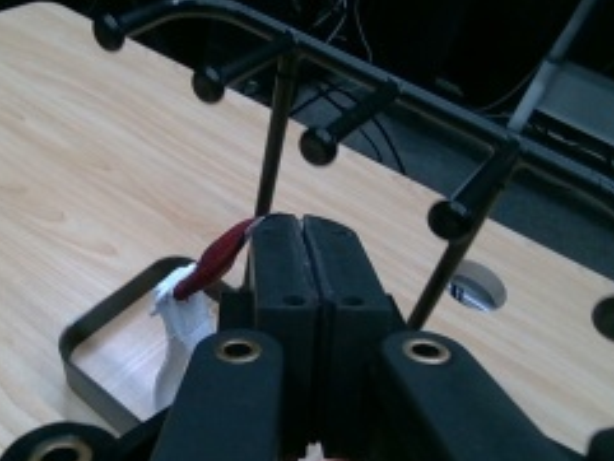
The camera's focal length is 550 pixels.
farthest of point (70, 245) and point (182, 34):
point (182, 34)
farther target (point (225, 148), point (498, 90)):
point (498, 90)
point (342, 159) camera range:
20 in
distance camera to point (110, 19):
7 in
camera depth of point (159, 156):
18 in
